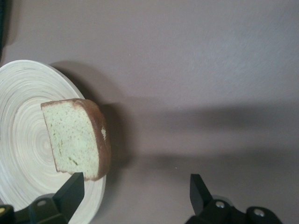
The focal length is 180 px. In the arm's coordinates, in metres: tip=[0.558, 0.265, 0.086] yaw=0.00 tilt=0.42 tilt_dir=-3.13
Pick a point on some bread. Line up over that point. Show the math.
Bread: at (77, 140)
Going straight down, the gripper lands at: (169, 149)
Offset right in the picture ~ -0.108 m
Offset up in the picture ~ 0.016 m
Picture right, in the arm's axes = (cos(yaw), sin(yaw)) = (cos(0.00), sin(0.00)) = (1.000, 0.000)
Picture up, in the arm's axes = (-sin(yaw), cos(yaw)) = (0.000, 1.000)
Move = offset right * picture right + offset up * picture up = -0.108 * (1.000, 0.000) + 0.016 * (0.000, 1.000) = (-0.108, 0.016) m
Target = tip + move = (0.558, 0.265) + (-0.108, 0.016) = (0.450, 0.281) m
Distance to move = sqrt((-0.108)**2 + 0.016**2) = 0.109 m
Lined up already (within 0.02 m)? 0.109 >= 0.02, so no
